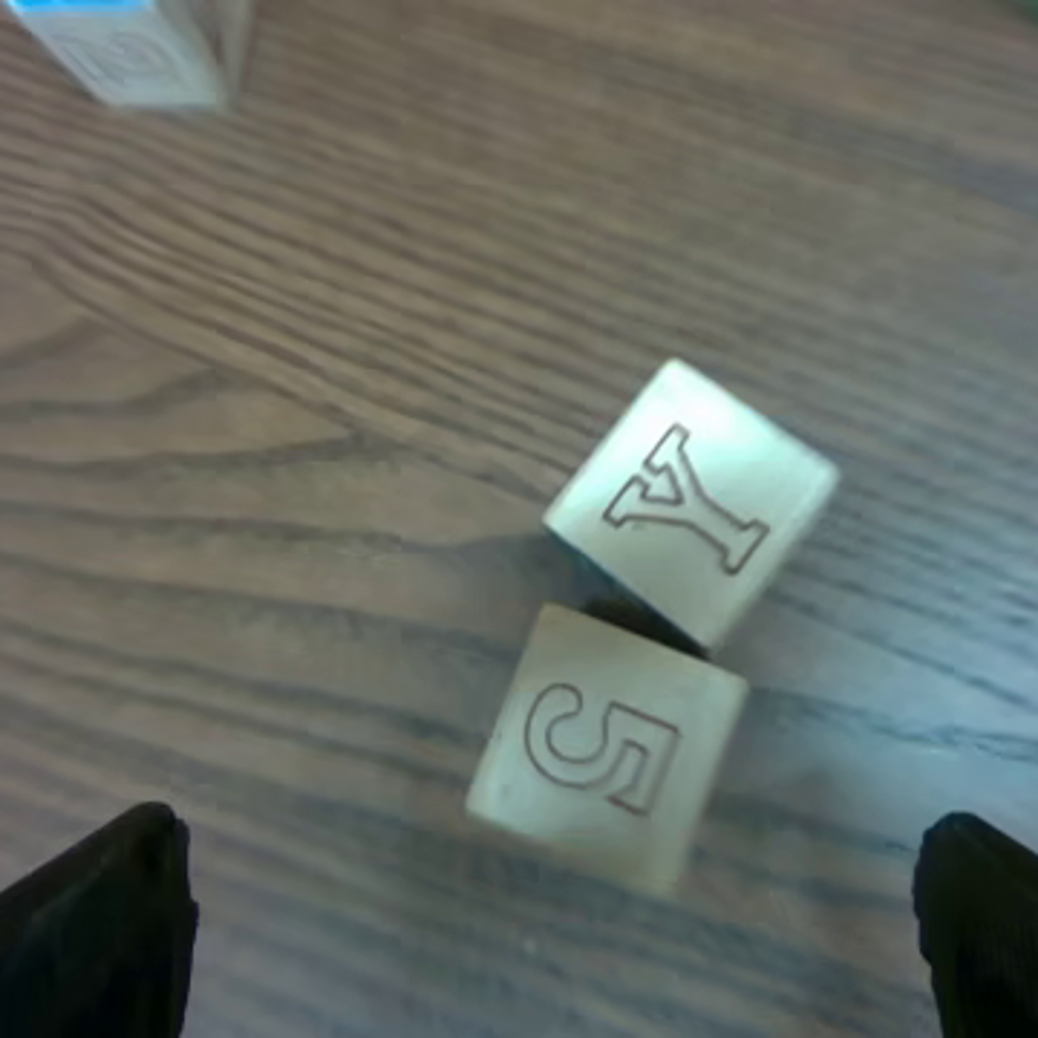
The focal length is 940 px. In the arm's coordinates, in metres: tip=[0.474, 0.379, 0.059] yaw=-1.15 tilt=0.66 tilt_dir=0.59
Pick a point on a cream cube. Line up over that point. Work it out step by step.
Cream cube: at (621, 710)
Spot straight below the gripper: (605, 827)
Gap right in the image ≈ 0.002 m
Gap up in the image ≈ 0.015 m
Image right, in the arm's axes = (cos(yaw), sin(yaw)) = (cos(-1.15), sin(-1.15)) = (0.408, -0.913)
Image up, in the arm's axes = (-sin(yaw), cos(yaw)) = (0.913, 0.408)
Move = gap right × image right + gap up × image up = 0.002 × (0.408, -0.913) + 0.015 × (0.913, 0.408) = (0.015, 0.004) m
New position = tip + move = (0.474, 0.379) + (0.015, 0.004) = (0.489, 0.383) m
Distance to move = √(0.015² + 0.004²) = 0.016 m
Lined up to begin with (within 0.02 m)? 0.016 < 0.02, so yes
